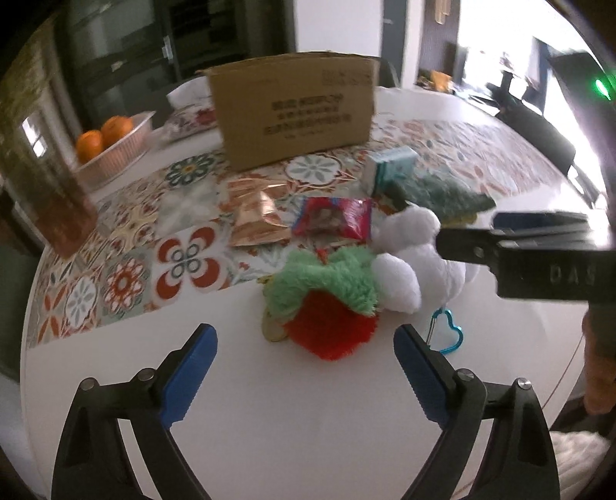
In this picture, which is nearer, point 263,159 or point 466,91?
point 263,159

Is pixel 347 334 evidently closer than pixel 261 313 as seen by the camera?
Yes

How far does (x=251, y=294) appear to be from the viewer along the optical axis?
0.701 ft

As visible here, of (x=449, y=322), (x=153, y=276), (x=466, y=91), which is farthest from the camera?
(x=466, y=91)

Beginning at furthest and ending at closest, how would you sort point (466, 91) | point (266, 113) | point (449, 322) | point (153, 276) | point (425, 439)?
point (466, 91) → point (266, 113) → point (153, 276) → point (449, 322) → point (425, 439)

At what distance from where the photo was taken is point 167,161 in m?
0.376

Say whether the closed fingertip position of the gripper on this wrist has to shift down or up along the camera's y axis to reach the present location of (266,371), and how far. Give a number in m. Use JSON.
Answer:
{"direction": "down", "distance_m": 0.054}

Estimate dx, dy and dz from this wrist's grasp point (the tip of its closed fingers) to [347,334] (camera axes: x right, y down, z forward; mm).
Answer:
(29, 15, 23)

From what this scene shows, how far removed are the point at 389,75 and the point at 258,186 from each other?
842 millimetres

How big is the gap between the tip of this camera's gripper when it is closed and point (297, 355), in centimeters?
6.6

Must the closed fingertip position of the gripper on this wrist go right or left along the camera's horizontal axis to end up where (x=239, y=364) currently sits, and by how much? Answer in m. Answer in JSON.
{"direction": "left", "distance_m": 0.054}

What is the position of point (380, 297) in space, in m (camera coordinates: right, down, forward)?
(0.048, 0.023, 0.145)

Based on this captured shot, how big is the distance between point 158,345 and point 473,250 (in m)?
0.255

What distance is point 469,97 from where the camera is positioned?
1.990 meters

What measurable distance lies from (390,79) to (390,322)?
91.9cm

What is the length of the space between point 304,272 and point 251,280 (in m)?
0.092

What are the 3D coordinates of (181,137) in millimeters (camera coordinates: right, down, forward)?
(-276, -278, 425)

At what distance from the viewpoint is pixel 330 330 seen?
0.492 feet

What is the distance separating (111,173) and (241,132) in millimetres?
351

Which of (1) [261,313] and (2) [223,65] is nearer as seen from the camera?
(1) [261,313]

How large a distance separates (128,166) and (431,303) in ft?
1.943

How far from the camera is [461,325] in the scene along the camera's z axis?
0.603ft

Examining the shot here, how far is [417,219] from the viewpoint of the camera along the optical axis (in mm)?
175

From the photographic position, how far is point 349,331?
0.153 meters

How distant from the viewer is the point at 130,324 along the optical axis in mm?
196

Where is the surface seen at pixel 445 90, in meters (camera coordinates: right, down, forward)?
(1.616, -1.981, 1.830)

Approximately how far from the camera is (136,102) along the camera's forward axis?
0.445 meters
